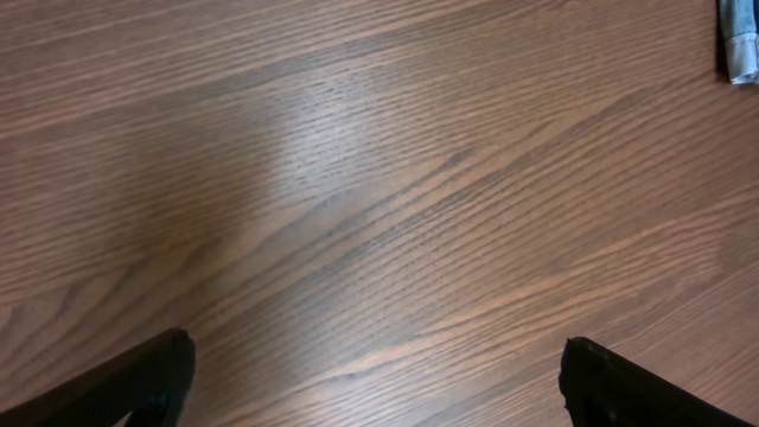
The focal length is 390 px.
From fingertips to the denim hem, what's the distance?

Around 42.2 centimeters

